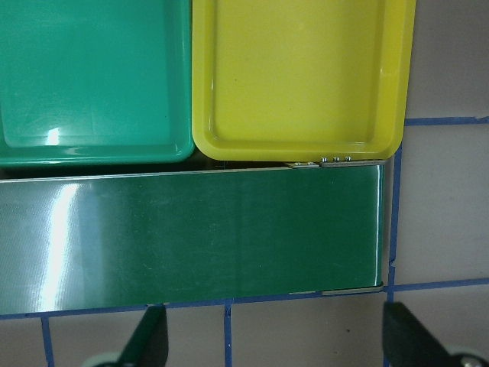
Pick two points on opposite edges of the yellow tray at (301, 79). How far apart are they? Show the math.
Actual span ~ 26.2 cm
Edges: (192, 80), (407, 80)
Span in the image = 407 - 192 = 215 px
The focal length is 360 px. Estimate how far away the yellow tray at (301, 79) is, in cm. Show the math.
Depth = focal length * actual span / span in the image = 360 * 26.2 / 215 = 43.9 cm
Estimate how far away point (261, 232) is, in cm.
40.8
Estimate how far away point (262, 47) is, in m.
0.440
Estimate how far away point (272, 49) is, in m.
0.442
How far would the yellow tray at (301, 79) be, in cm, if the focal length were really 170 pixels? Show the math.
Depth = focal length * actual span / span in the image = 170 * 26.2 / 215 = 20.7 cm
